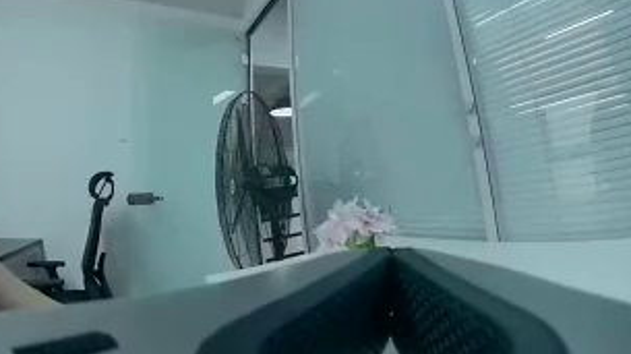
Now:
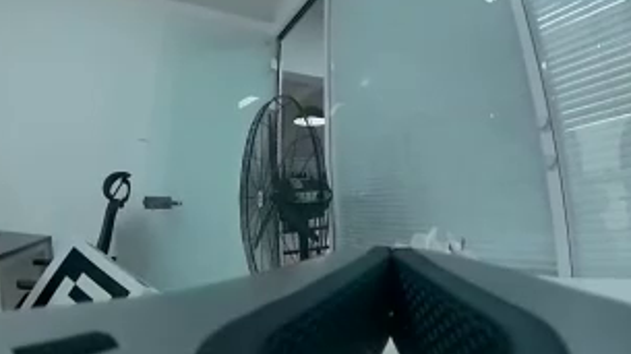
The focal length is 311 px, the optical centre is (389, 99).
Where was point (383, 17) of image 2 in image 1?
[340, 13]
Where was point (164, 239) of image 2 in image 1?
[148, 233]
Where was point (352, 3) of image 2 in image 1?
out of view
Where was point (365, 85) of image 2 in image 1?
[326, 77]
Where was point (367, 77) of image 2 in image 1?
[328, 70]
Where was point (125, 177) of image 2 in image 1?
[108, 176]
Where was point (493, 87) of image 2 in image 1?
[433, 77]
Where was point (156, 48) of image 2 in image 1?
[129, 50]
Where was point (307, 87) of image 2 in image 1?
[278, 80]
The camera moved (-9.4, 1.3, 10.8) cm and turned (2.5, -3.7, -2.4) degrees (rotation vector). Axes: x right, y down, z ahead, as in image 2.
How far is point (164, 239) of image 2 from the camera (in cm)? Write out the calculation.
In image 1: (148, 233)
Lens distortion: too large to triangulate
Depth ≈ 166.6 cm
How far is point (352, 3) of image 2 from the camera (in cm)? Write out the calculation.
In image 1: out of view, so can't triangulate
Depth ≈ 156.5 cm
